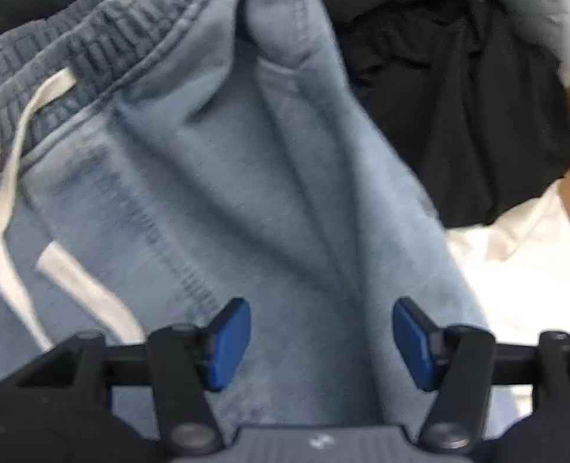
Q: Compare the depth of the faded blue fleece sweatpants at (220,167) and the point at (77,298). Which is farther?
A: The faded blue fleece sweatpants at (220,167), by depth.
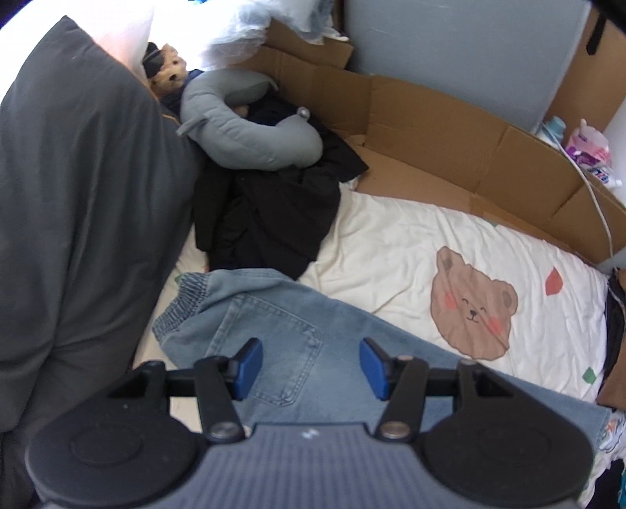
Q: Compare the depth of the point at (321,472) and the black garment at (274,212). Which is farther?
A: The black garment at (274,212), by depth.
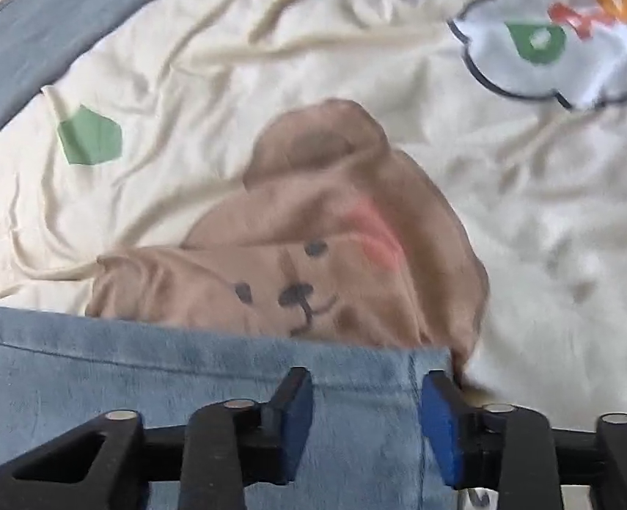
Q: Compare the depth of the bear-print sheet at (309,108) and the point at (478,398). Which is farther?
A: The bear-print sheet at (309,108), by depth.
